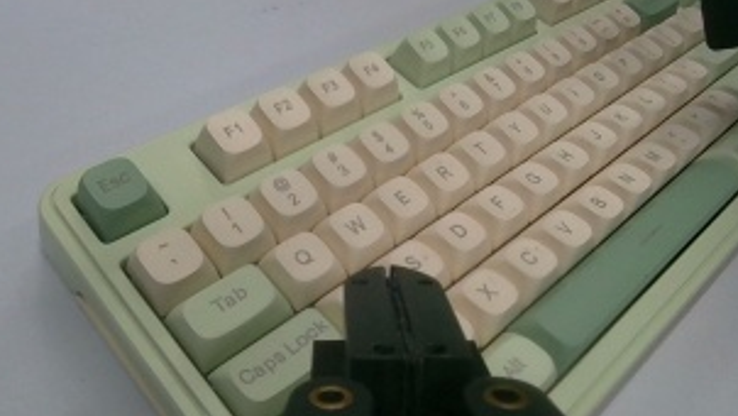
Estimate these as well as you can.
Q: From this photo, how wide is the green Esc key seen at 118,201?
A: Looks like 18 millimeters.
Q: Which is farther away in this picture, the green Esc key seen at 118,201 or the keyboard seen at 551,155?
A: The keyboard is farther.
